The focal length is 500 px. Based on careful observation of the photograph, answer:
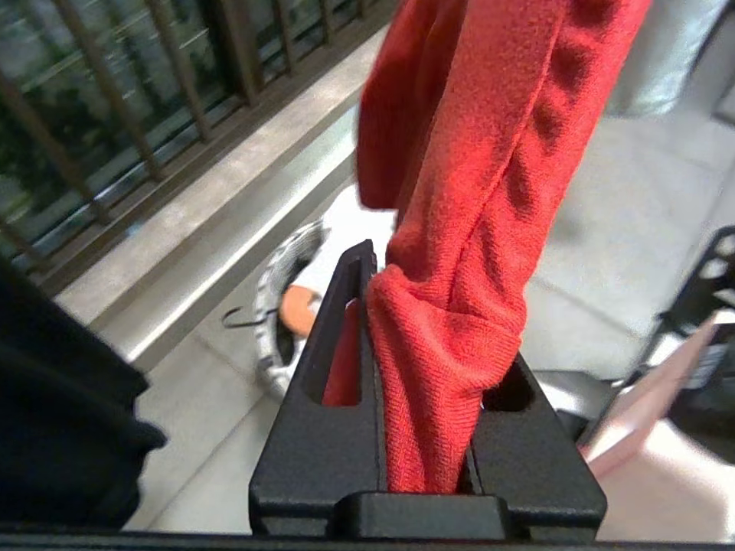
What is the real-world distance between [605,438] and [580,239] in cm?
85.3

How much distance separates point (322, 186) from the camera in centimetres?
125.9

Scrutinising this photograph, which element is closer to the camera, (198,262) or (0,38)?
(0,38)

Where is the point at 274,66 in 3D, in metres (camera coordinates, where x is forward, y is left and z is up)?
(1.071, 0.201, 0.450)

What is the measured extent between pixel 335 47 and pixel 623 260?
842 millimetres

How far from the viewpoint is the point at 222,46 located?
0.949m

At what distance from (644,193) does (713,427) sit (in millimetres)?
1156

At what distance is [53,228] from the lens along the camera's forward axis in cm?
85.6

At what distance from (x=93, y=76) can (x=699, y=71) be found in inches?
64.67

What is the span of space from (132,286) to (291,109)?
0.509 m

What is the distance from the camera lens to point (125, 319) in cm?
95.8

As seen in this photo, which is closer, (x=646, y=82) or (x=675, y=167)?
(x=646, y=82)

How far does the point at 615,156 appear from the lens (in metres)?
1.359

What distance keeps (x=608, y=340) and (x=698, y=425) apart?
2.823 ft

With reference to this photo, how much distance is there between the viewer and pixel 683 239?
4.022 feet

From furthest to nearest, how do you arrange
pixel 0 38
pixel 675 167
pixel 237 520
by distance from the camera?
pixel 675 167 → pixel 237 520 → pixel 0 38

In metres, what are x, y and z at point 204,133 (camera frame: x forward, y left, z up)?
(0.961, 0.318, 0.275)

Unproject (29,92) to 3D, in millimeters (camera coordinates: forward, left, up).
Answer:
(700, 486, 262)

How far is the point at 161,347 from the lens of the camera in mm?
1087

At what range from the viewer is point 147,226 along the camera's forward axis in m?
0.948

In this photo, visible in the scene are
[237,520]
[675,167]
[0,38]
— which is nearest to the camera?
[0,38]

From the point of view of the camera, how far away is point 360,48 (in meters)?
1.198
